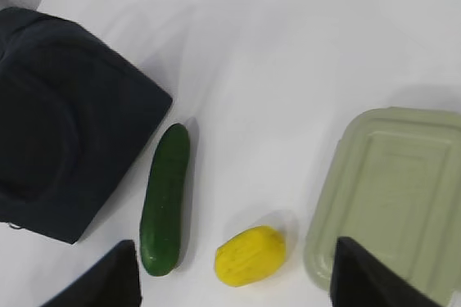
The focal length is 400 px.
Leave the rightmost of the two items and take the other. Which one gets taken, the cucumber or the lemon?
Answer: the cucumber
A scan reads the image's pixels row by row starting from the top. Which does it reach first, the lemon or the cucumber?
Answer: the cucumber
In Hebrew reading order, which of the cucumber or the lemon would be read last?
Answer: the cucumber
